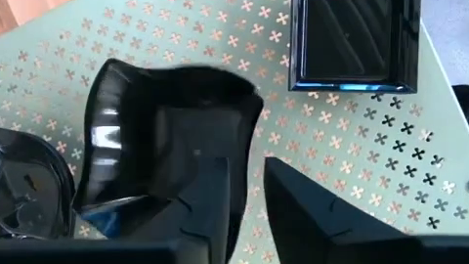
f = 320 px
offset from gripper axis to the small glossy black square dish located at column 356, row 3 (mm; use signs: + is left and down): (-60, -52)
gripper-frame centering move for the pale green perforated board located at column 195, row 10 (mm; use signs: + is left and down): (+26, -48)
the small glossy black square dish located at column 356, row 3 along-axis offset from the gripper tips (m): 0.079
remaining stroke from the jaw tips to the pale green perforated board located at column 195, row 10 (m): 0.103
